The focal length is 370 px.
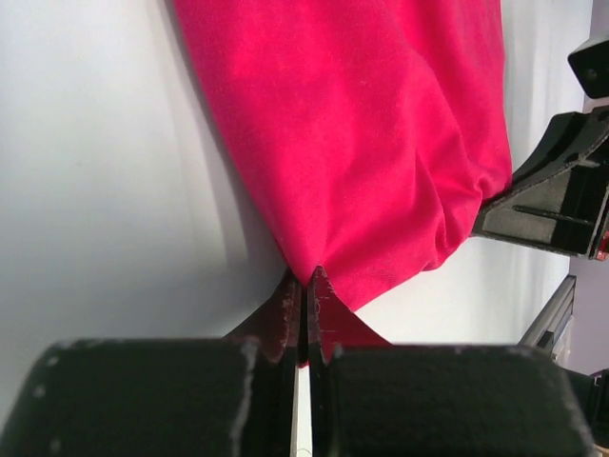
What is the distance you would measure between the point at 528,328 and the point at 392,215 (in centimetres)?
43.3

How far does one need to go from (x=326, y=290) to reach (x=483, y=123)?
0.156m

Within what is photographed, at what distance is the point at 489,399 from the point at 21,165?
0.098m

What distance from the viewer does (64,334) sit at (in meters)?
0.092

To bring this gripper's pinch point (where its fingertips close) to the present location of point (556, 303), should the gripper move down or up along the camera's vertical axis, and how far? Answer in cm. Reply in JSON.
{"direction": "down", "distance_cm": 10.7}

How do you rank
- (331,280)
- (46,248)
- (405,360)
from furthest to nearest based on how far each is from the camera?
(331,280) → (46,248) → (405,360)

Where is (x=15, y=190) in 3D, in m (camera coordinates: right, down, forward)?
(-0.064, -0.008, 0.082)

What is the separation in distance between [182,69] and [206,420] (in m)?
0.102

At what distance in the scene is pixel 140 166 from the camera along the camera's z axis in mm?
101

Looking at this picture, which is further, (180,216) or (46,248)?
(180,216)

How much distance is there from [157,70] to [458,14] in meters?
0.155

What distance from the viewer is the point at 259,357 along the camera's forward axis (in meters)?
0.038

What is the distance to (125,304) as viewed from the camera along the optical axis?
0.102 metres

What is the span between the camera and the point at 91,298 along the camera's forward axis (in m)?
0.096

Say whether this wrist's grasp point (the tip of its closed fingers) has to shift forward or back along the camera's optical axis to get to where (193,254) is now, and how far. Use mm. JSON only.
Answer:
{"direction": "back", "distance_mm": 34}

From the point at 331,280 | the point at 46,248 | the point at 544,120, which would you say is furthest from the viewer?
the point at 544,120

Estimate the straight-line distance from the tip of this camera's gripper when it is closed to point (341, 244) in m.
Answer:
0.019

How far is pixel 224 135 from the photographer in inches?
4.61

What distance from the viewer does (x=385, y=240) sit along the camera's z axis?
0.161 meters

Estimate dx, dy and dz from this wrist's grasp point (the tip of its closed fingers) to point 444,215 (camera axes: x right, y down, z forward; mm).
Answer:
(75, -23, 46)

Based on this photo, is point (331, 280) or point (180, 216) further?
point (331, 280)

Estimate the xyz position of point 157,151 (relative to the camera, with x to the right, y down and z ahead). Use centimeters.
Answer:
(-4.1, -2.1, 10.4)

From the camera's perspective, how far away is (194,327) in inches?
4.67

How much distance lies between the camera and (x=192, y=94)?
0.110m

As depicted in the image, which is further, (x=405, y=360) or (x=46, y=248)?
(x=46, y=248)

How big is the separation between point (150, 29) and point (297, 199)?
0.213ft

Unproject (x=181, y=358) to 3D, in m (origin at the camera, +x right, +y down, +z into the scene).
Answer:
(-0.011, 0.012, 0.033)
